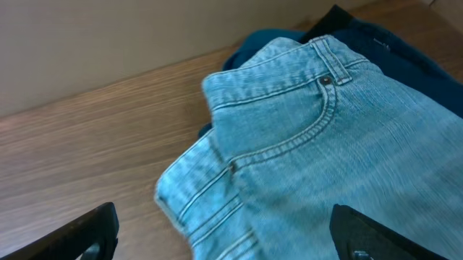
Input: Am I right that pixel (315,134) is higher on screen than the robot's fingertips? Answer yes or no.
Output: Yes
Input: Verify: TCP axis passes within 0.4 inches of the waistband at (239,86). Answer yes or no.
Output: No
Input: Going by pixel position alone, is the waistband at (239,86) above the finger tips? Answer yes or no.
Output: Yes
